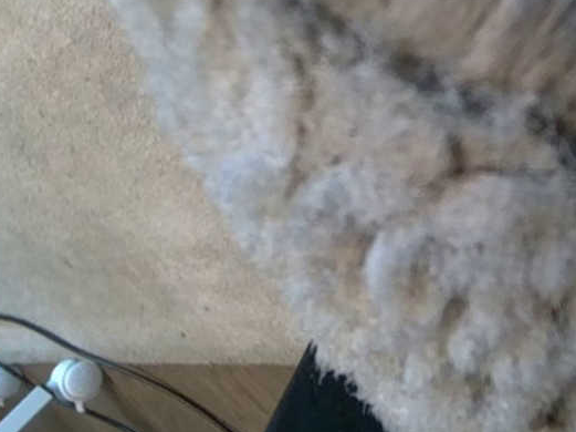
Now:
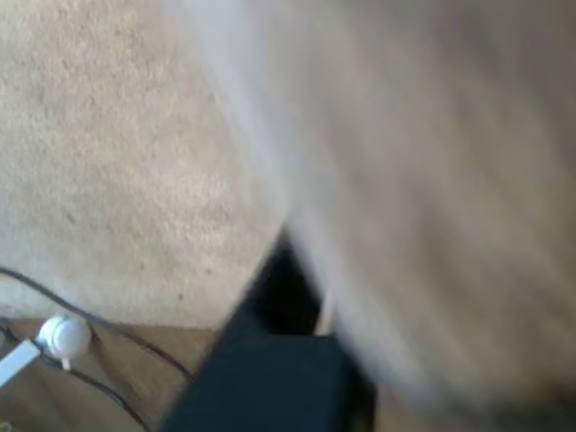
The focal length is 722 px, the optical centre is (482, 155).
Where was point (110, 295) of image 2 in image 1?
[114, 336]
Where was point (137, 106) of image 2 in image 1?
[116, 150]
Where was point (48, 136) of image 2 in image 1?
[34, 185]
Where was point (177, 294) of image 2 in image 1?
[179, 332]
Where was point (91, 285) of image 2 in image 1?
[95, 328]
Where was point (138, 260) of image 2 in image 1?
[138, 301]
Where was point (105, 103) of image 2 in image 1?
[85, 149]
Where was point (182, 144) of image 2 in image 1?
[165, 185]
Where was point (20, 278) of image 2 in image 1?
[27, 325]
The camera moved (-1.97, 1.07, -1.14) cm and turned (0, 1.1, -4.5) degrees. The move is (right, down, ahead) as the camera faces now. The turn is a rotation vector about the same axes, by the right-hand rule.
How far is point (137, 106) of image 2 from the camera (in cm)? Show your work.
Match in image 1: (116, 150)
Lens distortion: small
Corrected for the turn = (116, 150) rotated by (0, -1.1, 4.5) degrees = (100, 120)
Parallax in x = 100 − 137 = -37 px
Pixels from centre = 100 − 482 = -382 px
Depth = (focal length × move right − pixels from centre × move ahead) / parallax = (722 × (-1.97) − (-382) × (-1.14)) / (-37) = (-1422.34 − 435.48) / (-37) = -1857.82 / (-37) = 50.2 cm
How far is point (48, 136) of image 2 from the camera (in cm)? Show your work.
Match in image 1: (34, 185)
Lens distortion: small
Corrected for the turn = (34, 185) rotated by (0, -1.1, 4.5) degrees = (14, 149)
Parallax in x = 14 − 48 = -34 px
Pixels from centre = 14 − 482 = -468 px
Depth = (focal length × move right − pixels from centre × move ahead) / parallax = (722 × (-1.97) − (-468) × (-1.14)) / (-34) = (-1422.34 − 533.52) / (-34) = -1955.86 / (-34) = 57.5 cm
